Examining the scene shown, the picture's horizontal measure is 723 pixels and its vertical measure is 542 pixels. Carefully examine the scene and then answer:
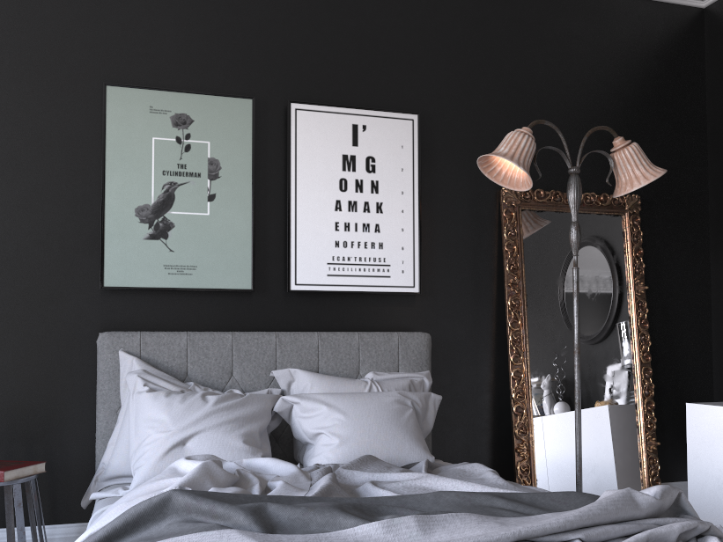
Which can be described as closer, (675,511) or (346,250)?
(675,511)

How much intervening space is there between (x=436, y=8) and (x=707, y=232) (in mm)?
2338

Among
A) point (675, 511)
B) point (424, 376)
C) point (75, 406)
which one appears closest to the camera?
point (675, 511)

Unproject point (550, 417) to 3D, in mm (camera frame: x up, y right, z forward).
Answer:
(-875, 1131, 4595)

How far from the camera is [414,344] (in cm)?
438

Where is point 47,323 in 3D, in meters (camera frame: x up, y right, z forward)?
(-0.27, -1.60, 4.01)

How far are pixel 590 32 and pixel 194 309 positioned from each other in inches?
121

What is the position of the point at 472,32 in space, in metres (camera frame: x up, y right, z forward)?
(1.46, 0.68, 4.85)

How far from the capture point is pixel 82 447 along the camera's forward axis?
157 inches

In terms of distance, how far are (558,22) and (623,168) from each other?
130 centimetres

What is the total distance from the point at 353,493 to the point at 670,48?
13.0 feet

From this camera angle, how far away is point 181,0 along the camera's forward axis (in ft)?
14.3

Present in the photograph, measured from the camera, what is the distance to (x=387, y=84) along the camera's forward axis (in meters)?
4.66

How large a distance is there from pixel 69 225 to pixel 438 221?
6.74 feet

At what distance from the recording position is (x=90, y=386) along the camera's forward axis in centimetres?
404

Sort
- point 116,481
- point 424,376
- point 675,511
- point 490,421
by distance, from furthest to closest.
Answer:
point 490,421 > point 424,376 > point 116,481 > point 675,511

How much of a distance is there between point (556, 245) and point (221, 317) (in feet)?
6.83

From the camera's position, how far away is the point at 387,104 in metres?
4.65

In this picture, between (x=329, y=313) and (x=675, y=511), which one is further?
(x=329, y=313)

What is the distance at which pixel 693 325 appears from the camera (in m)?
5.11

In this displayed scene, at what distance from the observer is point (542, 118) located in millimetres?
4932

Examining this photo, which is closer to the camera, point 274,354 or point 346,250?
point 274,354

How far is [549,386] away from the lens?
463 centimetres
